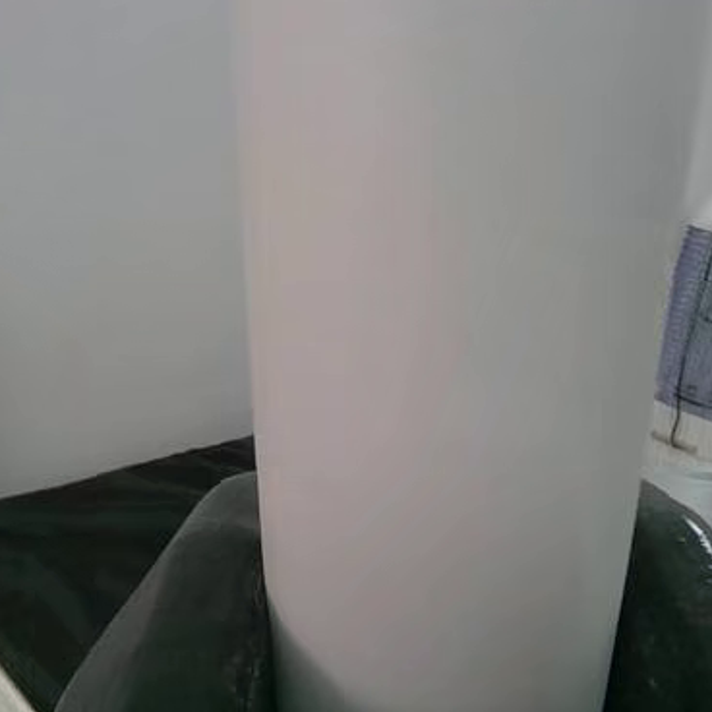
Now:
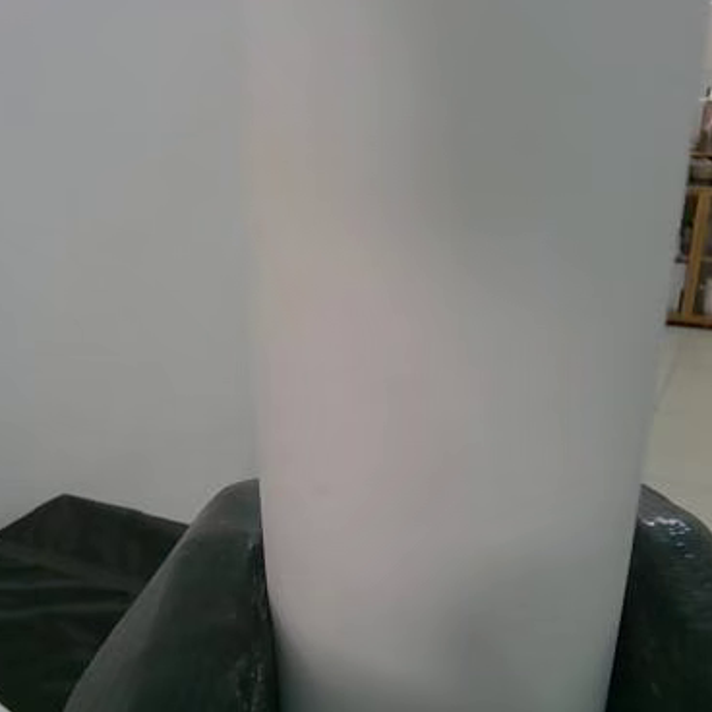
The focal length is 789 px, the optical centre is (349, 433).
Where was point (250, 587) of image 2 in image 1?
on the gripper
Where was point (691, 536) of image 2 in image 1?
on the gripper
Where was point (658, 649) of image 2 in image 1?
on the gripper
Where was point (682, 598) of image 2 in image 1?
on the gripper
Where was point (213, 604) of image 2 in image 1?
on the gripper
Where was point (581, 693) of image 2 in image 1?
on the gripper
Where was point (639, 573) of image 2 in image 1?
on the gripper
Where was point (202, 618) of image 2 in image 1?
on the gripper
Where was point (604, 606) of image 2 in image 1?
on the gripper
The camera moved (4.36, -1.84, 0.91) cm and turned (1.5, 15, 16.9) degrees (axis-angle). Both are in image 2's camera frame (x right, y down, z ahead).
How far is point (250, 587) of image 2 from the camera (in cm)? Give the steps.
In image 1: it moves with the camera, so can't triangulate
Estimated depth ≈ 6.7 cm
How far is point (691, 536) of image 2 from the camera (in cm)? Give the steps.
In image 1: it moves with the camera, so can't triangulate
Estimated depth ≈ 7.0 cm
